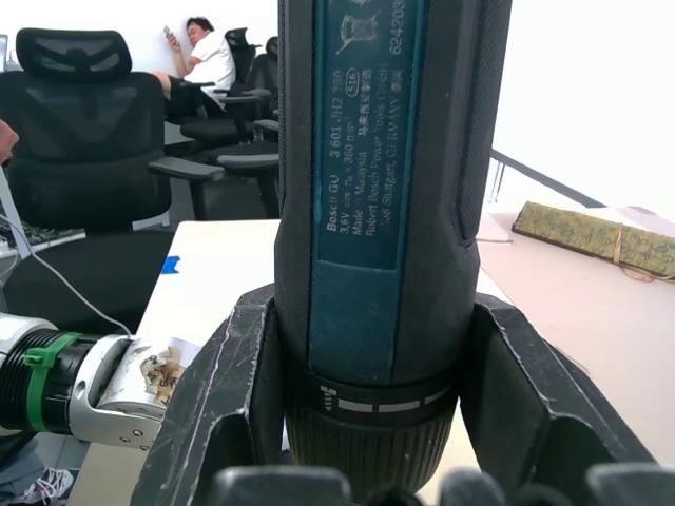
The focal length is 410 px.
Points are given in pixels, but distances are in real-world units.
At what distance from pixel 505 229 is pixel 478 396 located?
0.59m

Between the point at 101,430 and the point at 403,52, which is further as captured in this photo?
the point at 101,430

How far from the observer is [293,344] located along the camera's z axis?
73 millimetres

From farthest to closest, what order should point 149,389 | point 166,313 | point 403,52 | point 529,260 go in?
point 529,260 → point 166,313 → point 149,389 → point 403,52

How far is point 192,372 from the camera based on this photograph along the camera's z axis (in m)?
0.06

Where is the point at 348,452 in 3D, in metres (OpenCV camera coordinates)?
(0.002, 0.036, 0.077)

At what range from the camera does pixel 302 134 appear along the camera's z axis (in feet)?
0.20

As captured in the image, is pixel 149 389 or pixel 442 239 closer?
pixel 442 239

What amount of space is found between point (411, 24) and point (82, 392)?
23.7 centimetres

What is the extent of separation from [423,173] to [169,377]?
0.685ft

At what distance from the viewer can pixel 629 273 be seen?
1.702 feet

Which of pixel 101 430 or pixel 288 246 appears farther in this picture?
pixel 101 430

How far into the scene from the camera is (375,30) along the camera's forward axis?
55 millimetres

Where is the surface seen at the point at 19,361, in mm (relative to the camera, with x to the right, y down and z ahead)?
(-167, 56, 218)

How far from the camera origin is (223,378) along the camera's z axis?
0.06 metres

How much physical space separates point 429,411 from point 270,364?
1.17 inches

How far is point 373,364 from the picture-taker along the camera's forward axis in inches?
2.66

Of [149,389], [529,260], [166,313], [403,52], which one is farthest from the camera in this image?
[529,260]

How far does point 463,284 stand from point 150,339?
22.4cm

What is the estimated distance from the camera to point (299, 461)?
91 mm

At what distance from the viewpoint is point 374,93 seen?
0.06 metres

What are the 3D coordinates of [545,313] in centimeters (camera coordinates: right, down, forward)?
(21.9, 6.1, 43.2)

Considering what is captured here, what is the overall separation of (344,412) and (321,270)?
0.088 feet
